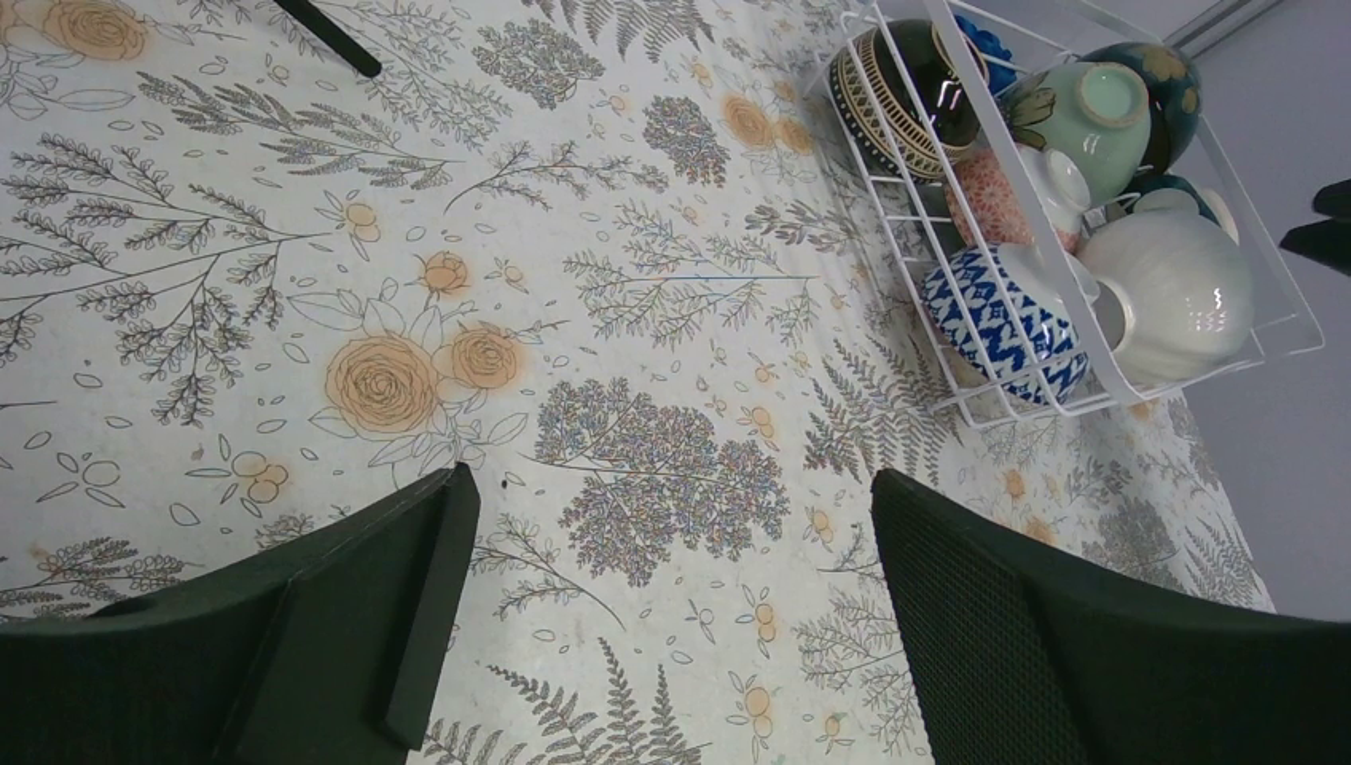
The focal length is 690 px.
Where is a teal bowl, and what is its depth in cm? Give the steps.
Pixel: (1076, 110)
Endpoints: (1037, 75), (1139, 160)
Size in pixels = √((1139 − 1037)² + (160 − 75)²) = 133 px
Real size ≈ 9.9 cm
Depth = focal length × real size / size in pixels = 690 × 9.9 / 133 = 51.4 cm
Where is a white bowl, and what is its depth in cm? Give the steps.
Pixel: (1165, 262)
Endpoints: (1146, 213), (1200, 375)
Size in pixels = √((1200 − 1146)² + (375 − 213)²) = 171 px
Real size ≈ 11.0 cm
Depth = focal length × real size / size in pixels = 690 × 11.0 / 171 = 44.4 cm
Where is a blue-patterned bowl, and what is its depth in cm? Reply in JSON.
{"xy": [1049, 327], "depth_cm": 37.9}
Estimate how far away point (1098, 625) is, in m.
0.068
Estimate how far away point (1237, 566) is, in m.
0.584
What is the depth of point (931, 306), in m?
0.425
